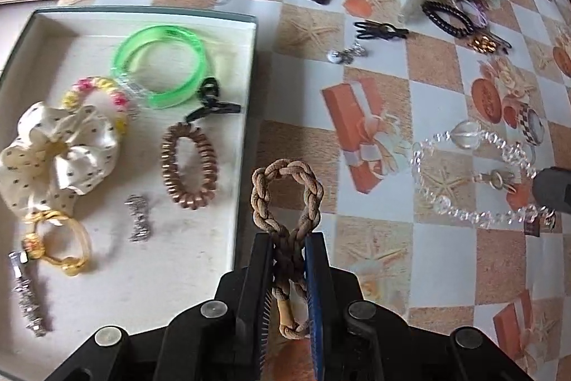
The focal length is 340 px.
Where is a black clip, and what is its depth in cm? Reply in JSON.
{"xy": [207, 94], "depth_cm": 24.4}
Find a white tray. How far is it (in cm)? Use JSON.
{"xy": [135, 285], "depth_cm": 20.1}
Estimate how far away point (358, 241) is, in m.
0.24
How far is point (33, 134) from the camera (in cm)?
18.2
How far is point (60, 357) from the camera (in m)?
0.17
